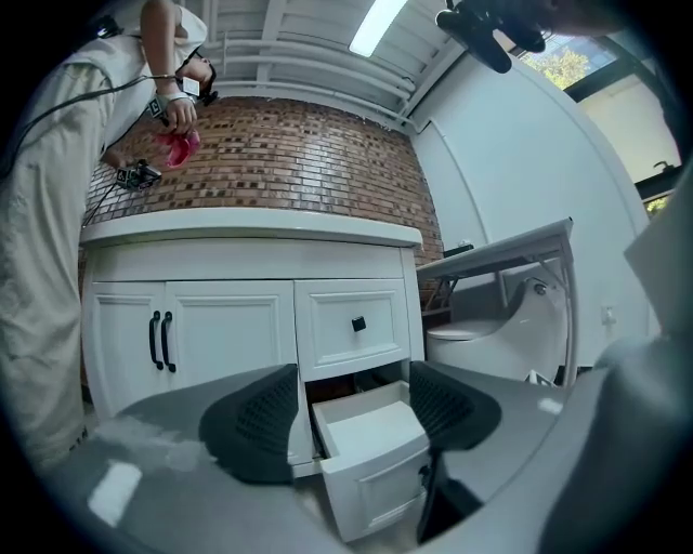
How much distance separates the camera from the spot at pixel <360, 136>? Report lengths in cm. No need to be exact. 114 cm
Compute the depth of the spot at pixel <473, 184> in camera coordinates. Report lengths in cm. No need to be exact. 92 cm
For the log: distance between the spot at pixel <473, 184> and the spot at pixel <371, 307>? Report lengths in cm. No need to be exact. 126 cm
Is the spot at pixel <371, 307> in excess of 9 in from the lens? Yes
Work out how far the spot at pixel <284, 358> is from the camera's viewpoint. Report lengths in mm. 299 mm
